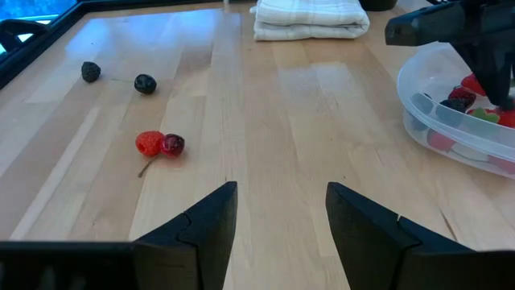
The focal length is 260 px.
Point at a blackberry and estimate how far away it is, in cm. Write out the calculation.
Location: (90, 69)
Opposite edges: (90, 62), (90, 82)
Size in the image = 82 - 62 = 20 px
Physical size ~ 2.7 cm
Distance from the camera = focal length * physical size / size in the image = 260 * 2.7 / 20 = 35.1 cm
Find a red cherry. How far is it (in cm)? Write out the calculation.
Location: (172, 143)
Opposite edges: (162, 141), (183, 149)
Size in the image = sqrt((183 - 162)**2 + (149 - 141)**2) = 22 px
Physical size ~ 2.0 cm
Distance from the camera = focal length * physical size / size in the image = 260 * 2.0 / 22 = 23.6 cm
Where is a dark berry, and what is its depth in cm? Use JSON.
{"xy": [146, 84], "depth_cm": 31.5}
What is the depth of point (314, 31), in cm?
39.6
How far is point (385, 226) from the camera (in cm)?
6.7
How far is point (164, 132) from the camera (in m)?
0.274
